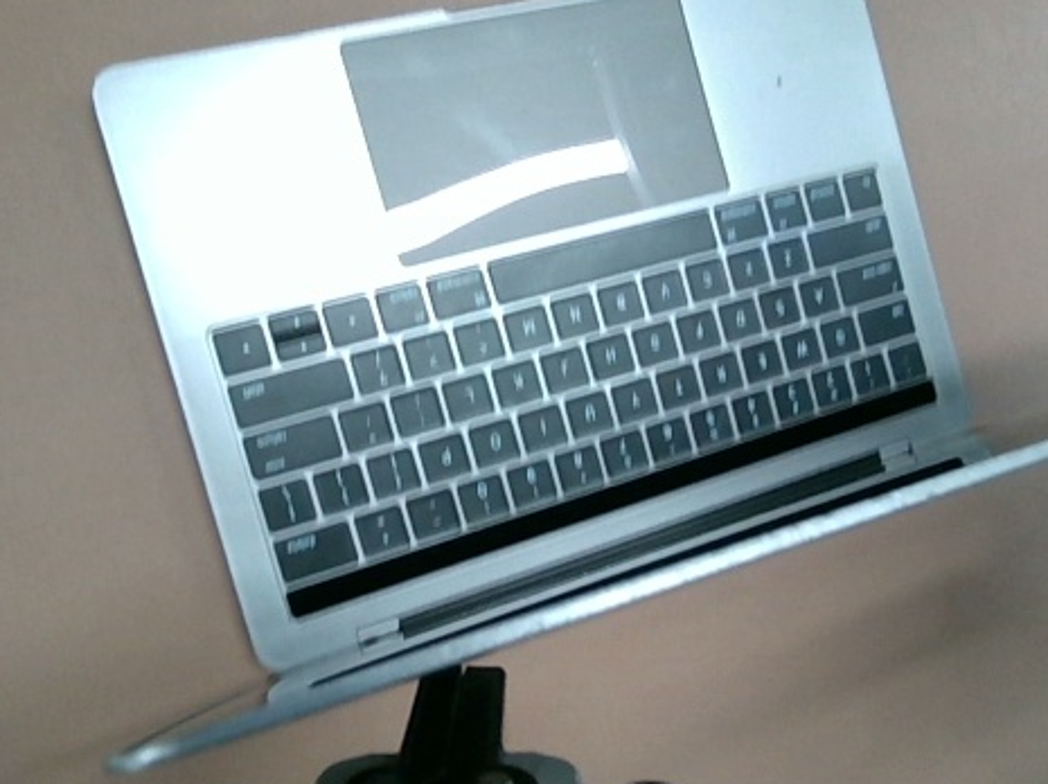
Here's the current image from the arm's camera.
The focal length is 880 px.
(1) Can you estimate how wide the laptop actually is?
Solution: It measures about 0.304m.
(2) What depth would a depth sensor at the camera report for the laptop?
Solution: 0.329m.
